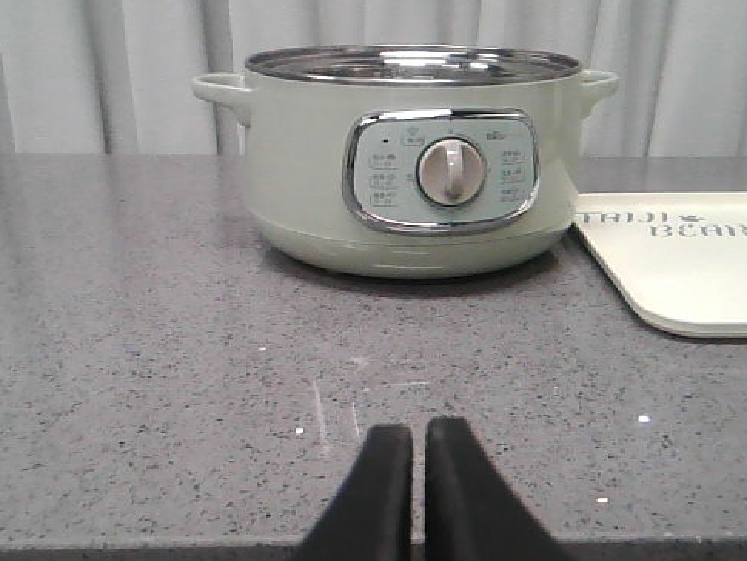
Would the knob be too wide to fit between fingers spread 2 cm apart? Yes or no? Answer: Yes
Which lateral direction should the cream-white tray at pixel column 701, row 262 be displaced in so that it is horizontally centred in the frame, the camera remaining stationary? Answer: left
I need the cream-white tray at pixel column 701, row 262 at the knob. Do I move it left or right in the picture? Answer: left
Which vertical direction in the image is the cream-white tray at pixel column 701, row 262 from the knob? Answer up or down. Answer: down
